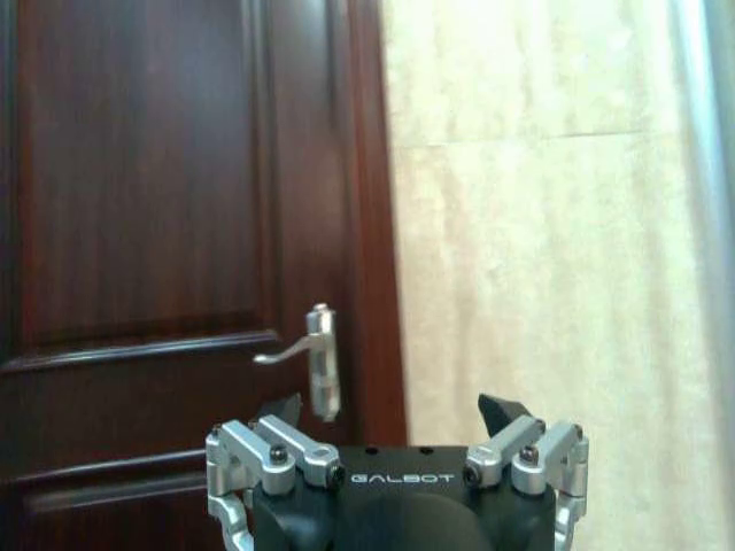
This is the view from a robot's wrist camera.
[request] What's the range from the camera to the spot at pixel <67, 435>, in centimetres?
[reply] approximately 59.5 centimetres
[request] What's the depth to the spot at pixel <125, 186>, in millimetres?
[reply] approximately 633 millimetres
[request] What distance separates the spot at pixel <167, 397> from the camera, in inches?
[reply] approximately 23.9 inches
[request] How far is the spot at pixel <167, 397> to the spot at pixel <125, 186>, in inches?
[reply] approximately 11.0 inches
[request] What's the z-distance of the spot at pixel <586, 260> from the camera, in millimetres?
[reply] approximately 559 millimetres
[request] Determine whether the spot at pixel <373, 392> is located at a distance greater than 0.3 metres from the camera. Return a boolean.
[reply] true
